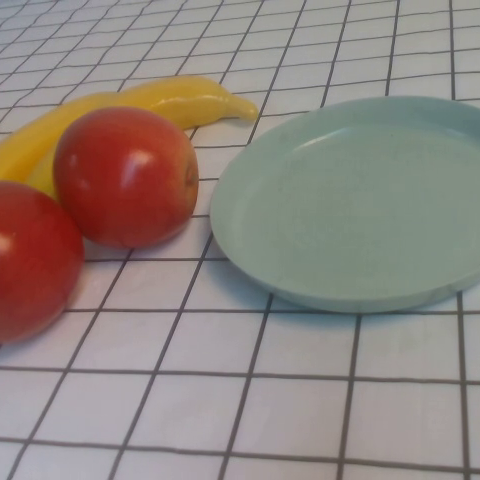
Before the grasp: does the red apple located at 125,165 fit within a 200 millimetres grip aperture?
(a) Yes
(b) No
a
How far is the plate from where the picture was taken?
(a) 599 millimetres
(b) 221 millimetres
(c) 364 millimetres
c
How far does the red apple located at 125,165 lie from the point of view of this shot?
(a) 322 millimetres
(b) 187 millimetres
(c) 108 millimetres
a
